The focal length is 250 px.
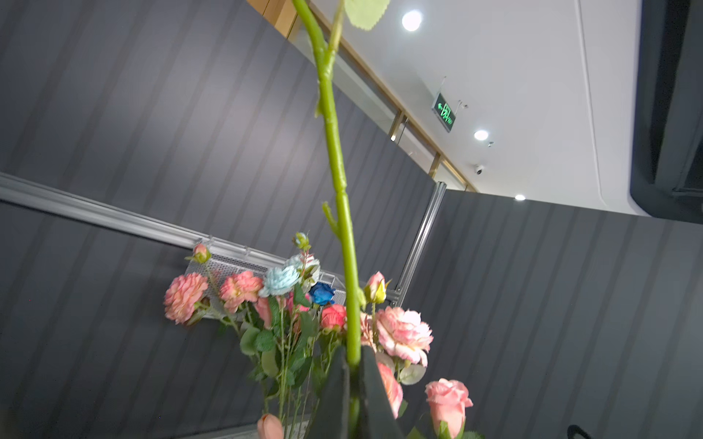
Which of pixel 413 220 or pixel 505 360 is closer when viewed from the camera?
pixel 505 360

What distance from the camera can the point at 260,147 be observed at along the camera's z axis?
59.1cm

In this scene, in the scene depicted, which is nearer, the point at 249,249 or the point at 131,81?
the point at 131,81

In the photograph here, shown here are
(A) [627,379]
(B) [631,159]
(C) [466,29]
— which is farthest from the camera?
(B) [631,159]

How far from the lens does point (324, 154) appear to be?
2.285 ft

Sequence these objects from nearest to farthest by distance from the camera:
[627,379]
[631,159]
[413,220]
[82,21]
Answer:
[82,21] < [627,379] < [413,220] < [631,159]

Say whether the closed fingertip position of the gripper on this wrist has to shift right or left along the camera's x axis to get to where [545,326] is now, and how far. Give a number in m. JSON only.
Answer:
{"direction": "right", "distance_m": 0.541}

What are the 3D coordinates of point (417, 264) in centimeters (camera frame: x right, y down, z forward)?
(27.4, 17.4, 103.0)

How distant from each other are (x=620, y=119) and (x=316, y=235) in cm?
233.4

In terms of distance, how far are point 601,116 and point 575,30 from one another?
0.769 metres

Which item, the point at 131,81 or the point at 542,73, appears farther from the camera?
the point at 542,73

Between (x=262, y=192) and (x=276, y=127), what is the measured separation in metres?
0.154

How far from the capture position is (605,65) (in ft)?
4.720

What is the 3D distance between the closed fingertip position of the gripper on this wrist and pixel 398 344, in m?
0.186

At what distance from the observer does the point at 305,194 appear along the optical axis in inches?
27.19

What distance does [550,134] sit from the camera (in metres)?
2.136

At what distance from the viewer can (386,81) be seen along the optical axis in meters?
2.385

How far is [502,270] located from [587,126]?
6.293ft

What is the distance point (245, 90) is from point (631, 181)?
3.389 metres

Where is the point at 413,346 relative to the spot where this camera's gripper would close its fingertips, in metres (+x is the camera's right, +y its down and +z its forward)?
(0.066, 0.073, 0.164)

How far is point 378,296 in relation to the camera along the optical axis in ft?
0.916

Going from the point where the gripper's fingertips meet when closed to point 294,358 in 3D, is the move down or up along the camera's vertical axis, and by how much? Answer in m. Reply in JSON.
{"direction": "down", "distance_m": 0.174}

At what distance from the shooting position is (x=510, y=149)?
258.0 cm

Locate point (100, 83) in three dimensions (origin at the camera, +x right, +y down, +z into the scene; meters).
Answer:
(-0.426, -0.216, 0.416)

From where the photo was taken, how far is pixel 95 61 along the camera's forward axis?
1.341 feet

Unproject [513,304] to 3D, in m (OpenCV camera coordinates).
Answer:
(0.495, 0.242, 0.756)

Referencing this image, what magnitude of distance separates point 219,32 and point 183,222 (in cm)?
37.5
